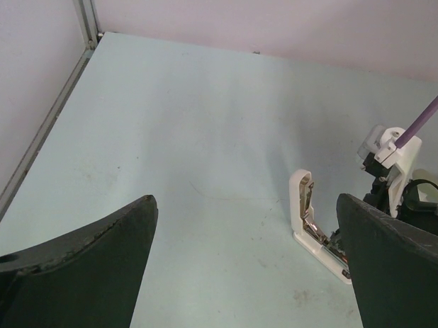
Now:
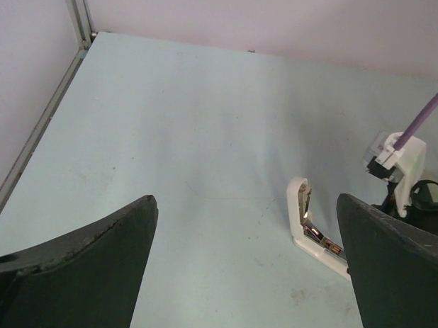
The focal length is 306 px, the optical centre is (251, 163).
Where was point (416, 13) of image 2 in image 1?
[422, 15]
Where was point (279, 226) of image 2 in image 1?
[282, 227]
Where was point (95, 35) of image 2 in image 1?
[101, 35]
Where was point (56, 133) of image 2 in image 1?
[62, 132]
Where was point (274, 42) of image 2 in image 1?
[279, 44]
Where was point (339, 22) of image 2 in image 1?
[345, 24]
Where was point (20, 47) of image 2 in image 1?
[28, 46]
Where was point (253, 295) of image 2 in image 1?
[255, 295]
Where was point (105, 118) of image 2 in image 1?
[111, 118]
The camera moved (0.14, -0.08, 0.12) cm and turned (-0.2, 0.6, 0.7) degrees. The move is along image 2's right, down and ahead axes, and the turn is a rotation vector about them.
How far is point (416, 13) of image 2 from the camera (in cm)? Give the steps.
Match in image 1: (422, 15)
Lens distortion: small
Without the rotation = (422, 15) rotated by (0.2, -0.6, -0.7) degrees = (416, 12)
Parallax in y = 12 - 13 = -1 px, too small to triangulate
Depth ≈ 65.6 cm
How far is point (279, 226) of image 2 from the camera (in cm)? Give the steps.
Match in image 1: (282, 227)
Lens distortion: small
Without the rotation = (282, 227) rotated by (0.2, -0.6, -0.7) degrees = (280, 225)
Parallax in x = 280 - 279 = 1 px, too small to triangulate
Depth ≈ 44.9 cm
